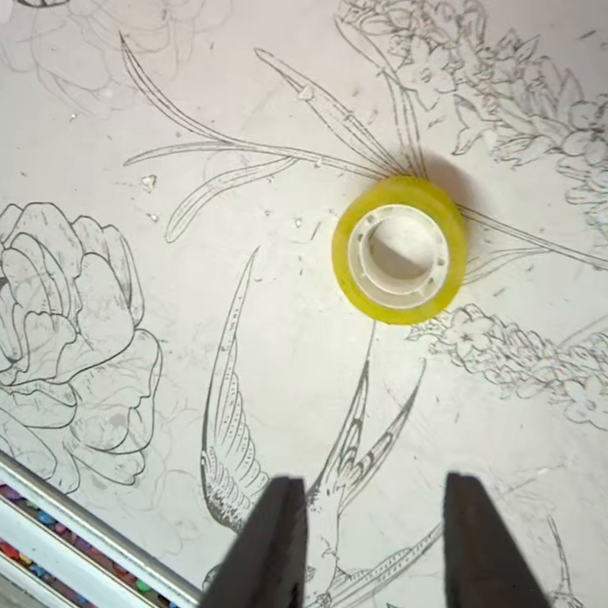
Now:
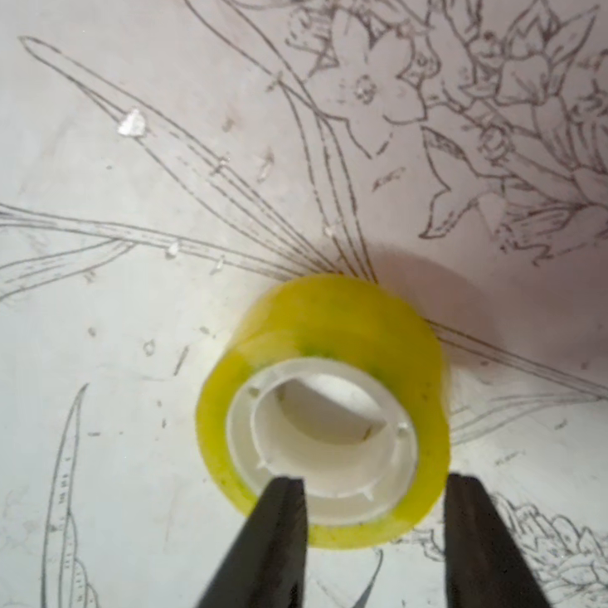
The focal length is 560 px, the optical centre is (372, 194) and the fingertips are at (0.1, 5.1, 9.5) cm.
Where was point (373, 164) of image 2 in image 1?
[429, 114]
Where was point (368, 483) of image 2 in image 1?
[420, 286]
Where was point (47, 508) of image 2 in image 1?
[221, 334]
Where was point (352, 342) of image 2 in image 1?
[417, 199]
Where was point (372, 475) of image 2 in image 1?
[422, 283]
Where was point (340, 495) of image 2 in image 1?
[404, 293]
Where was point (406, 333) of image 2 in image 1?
[446, 205]
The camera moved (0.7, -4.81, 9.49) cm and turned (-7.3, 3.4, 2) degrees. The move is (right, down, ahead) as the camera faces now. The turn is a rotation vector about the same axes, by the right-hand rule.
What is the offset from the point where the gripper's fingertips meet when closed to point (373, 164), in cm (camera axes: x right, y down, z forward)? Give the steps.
In image 1: (429, 114)
Lens distortion: small
Without the rotation = (429, 114) rotated by (7.3, -3.4, -2) degrees = (392, 39)
Parallax in y = 39 - 164 = -125 px
Pixels from centre = 39 - 194 = -155 px
Depth = (focal length × move down - pixels from centre × move ahead) / parallax = (560 × (-4.81) - (-155) × 9.49) / (-125) = (-2693.6 - (-1470.95)) / (-125) = -1222.65 / (-125) = 9.8 cm
Right of the camera = (x - centre x) × depth / focal length = (373 - 372) × 9.8 / 560 = 0.0 cm
Down from the camera = (y - centre y) × depth / focal length = (164 - 194) × 9.8 / 560 = -0.5 cm
Offset = (right, down, depth) - fingertips = (0.0, -0.5, 9.8) - (0.1, 5.1, 9.5) = (-0.1, -5.6, 0.3) cm
Between the fingers? no
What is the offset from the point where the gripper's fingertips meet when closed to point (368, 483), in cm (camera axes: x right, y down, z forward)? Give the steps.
In image 1: (420, 286)
Lens distortion: small
Without the rotation = (420, 286) rotated by (7.3, -3.4, -2) degrees = (388, 213)
Parallax in y = 213 - 483 = -270 px
Pixels from centre = 213 - 194 = 19 px
Depth = (focal length × move down - pixels from centre × move ahead) / parallax = (560 × (-4.81) - 19 × 9.49) / (-270) = (-2693.6 - 180.31) / (-270) = -2873.91 / (-270) = 10.6 cm
Right of the camera ≈ -0.1 cm
Down from the camera ≈ 5.1 cm
Offset = (right, down, depth) - fingertips = (-0.1, 5.1, 10.6) - (0.1, 5.1, 9.5) = (-0.2, 0.0, 1.1) cm
Between the fingers? maybe
